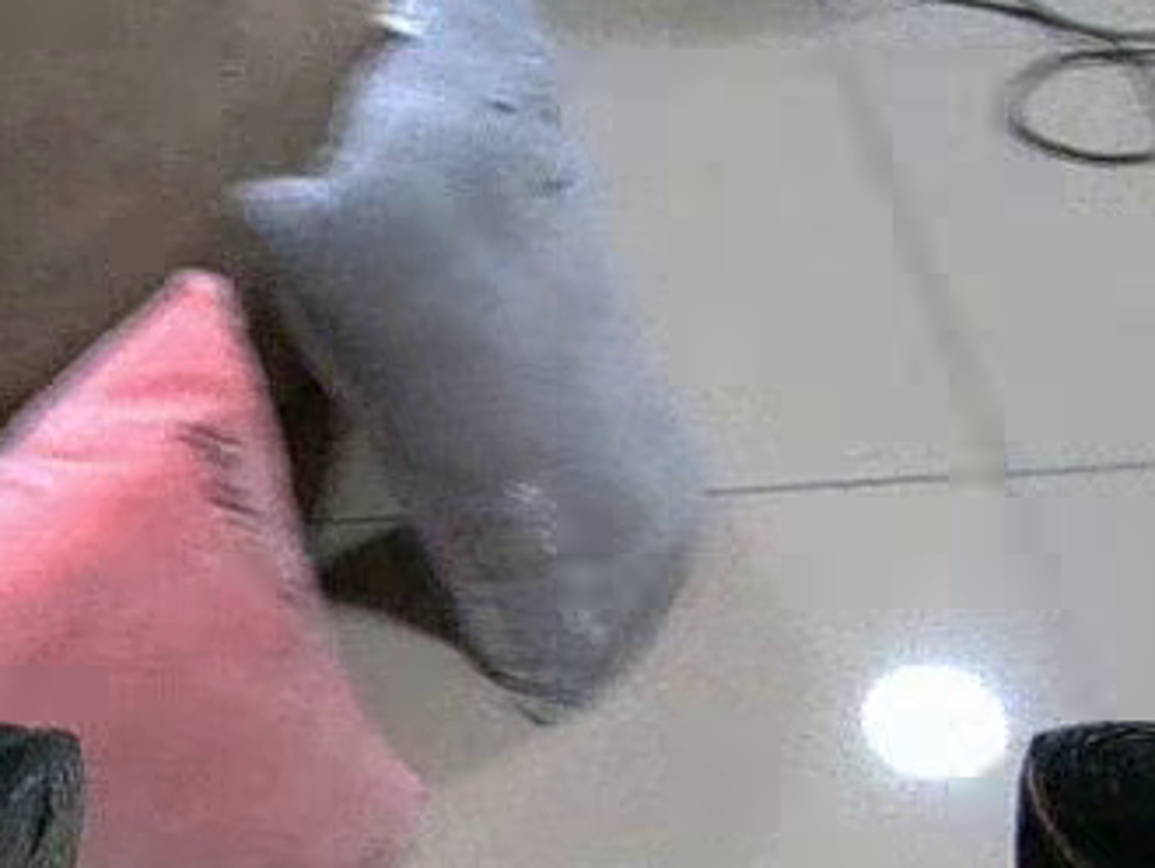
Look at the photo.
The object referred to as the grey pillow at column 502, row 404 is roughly 40.4 cm long.
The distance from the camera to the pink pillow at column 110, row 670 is 62.7 cm.
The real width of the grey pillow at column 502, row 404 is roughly 18.5 cm.
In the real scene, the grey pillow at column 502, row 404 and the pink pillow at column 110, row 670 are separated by 29.6 cm, point to point.
